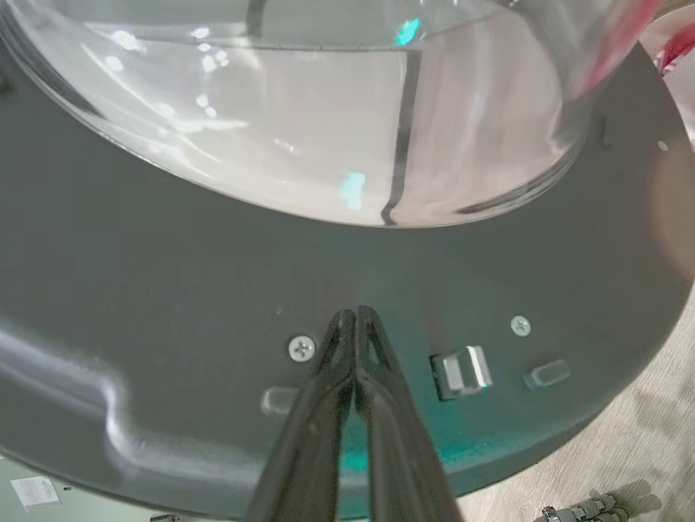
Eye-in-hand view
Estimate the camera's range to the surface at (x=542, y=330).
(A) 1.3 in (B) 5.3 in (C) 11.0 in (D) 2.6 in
(B)
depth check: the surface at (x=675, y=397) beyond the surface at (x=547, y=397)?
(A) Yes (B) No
(A)
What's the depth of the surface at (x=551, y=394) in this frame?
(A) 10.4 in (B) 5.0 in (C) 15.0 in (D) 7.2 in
(B)
